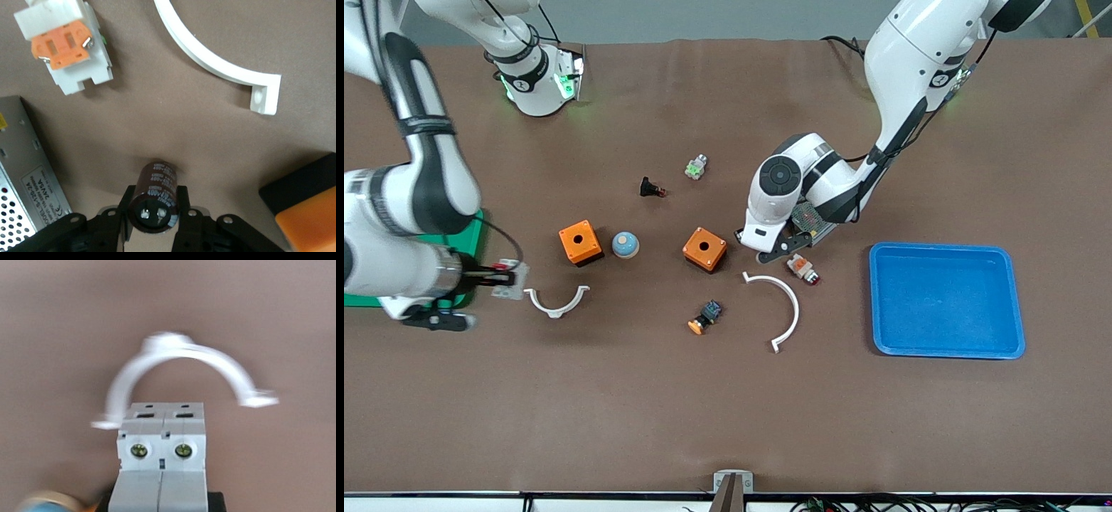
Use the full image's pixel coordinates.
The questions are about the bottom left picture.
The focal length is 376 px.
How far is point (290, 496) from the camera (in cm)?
36.4
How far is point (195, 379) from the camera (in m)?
0.328
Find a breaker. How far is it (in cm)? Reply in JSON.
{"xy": [161, 502], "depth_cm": 13.5}
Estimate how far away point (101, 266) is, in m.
0.300
